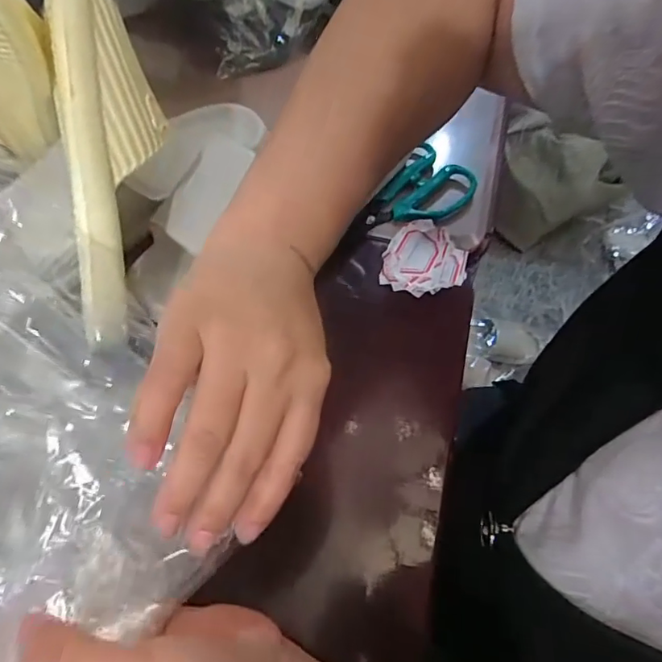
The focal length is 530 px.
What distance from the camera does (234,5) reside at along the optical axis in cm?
50.3

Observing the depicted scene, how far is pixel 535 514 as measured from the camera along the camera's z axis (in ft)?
0.866

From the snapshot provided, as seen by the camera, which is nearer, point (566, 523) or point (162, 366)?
point (162, 366)

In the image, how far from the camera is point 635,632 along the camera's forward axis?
0.203 m

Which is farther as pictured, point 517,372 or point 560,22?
point 517,372

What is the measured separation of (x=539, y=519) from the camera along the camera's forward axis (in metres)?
0.260

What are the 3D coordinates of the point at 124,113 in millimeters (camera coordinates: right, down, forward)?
(-117, -123, 298)

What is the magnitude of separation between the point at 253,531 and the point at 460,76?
0.248 m

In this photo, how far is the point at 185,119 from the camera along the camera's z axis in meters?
0.479

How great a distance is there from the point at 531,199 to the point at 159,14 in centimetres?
96.6

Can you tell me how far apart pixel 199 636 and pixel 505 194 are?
1.225 metres

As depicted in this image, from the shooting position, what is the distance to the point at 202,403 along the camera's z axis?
0.196 metres

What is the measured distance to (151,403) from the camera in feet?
0.615

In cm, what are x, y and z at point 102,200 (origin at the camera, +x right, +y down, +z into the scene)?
(-13.2, -7.6, 30.4)

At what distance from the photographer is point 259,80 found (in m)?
0.540

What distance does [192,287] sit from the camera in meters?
0.217

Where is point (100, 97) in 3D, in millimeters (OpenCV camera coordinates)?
(-125, -127, 285)

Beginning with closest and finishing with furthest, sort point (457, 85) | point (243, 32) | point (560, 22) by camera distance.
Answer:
point (560, 22)
point (457, 85)
point (243, 32)

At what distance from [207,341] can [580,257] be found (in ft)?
4.247

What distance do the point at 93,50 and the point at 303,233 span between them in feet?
0.503

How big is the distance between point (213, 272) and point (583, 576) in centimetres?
20.5

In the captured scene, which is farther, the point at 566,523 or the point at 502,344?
the point at 502,344

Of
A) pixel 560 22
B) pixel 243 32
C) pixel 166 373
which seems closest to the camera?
pixel 166 373
